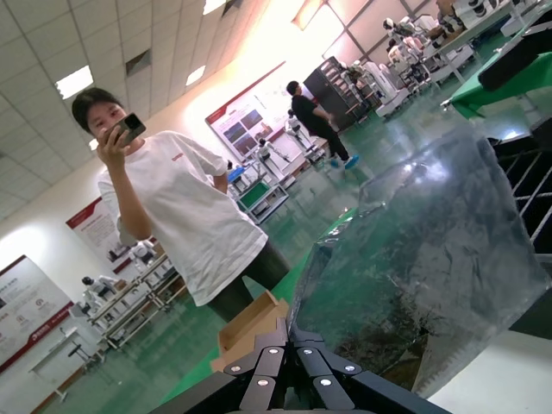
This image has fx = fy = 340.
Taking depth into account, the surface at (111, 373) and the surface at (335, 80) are 26.3 feet apart.
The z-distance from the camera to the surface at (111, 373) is 18.8 feet.
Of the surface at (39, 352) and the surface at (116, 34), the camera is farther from the surface at (39, 352).
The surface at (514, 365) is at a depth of 1.5 feet.
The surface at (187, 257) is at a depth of 4.2 feet.
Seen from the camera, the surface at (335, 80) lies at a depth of 28.3 feet.
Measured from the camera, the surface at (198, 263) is 4.2 feet away.
